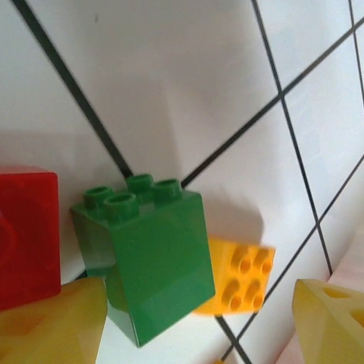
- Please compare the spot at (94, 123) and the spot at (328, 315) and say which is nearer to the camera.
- The spot at (328, 315).
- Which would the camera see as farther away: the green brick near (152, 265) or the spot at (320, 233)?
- The spot at (320, 233).
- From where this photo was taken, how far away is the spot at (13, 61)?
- 8.6 centimeters.
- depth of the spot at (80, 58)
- 9.7 centimeters.
